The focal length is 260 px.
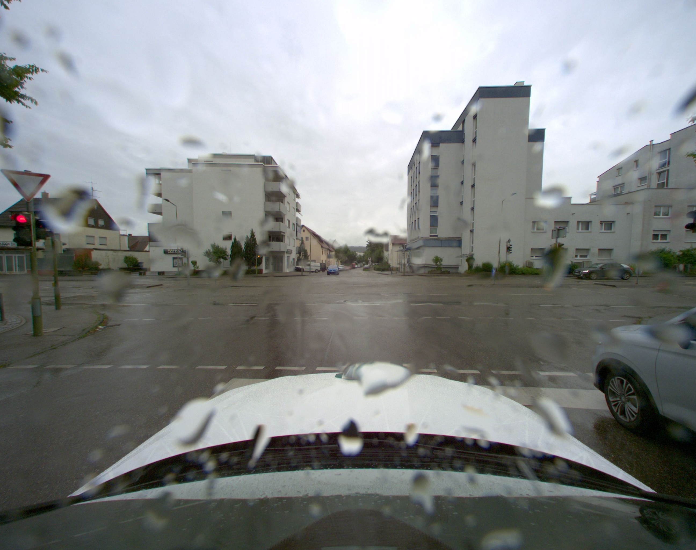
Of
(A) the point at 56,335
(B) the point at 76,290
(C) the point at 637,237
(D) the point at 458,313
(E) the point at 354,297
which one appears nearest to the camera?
(A) the point at 56,335

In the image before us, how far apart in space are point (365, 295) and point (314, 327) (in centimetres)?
817

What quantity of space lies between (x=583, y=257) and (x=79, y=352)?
42.9 m

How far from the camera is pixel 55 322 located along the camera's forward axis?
866cm

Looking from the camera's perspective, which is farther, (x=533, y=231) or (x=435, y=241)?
(x=435, y=241)

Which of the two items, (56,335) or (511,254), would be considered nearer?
(56,335)

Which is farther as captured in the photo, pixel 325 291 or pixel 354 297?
pixel 325 291

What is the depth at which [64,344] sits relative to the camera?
6.30 m

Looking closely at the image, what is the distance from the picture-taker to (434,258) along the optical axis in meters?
33.4

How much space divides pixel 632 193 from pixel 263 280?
143 ft

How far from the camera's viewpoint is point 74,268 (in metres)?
32.4

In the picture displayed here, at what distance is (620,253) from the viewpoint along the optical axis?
31.1 meters

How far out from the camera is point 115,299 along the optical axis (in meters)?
15.1

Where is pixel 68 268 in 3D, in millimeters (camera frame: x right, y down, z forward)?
(-36381, -626, 33288)

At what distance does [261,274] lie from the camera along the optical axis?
3298 centimetres

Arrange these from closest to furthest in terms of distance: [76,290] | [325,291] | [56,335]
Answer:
[56,335] < [325,291] < [76,290]

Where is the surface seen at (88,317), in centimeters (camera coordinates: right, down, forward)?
(-954, 158, 938)

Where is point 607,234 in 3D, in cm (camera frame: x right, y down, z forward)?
(3037, -464, 3110)

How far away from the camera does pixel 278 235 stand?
131ft

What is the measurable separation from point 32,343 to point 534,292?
20.8 metres

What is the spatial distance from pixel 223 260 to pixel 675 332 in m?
39.2

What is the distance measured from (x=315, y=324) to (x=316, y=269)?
40.7 metres

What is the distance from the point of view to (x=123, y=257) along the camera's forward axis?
39.8 m
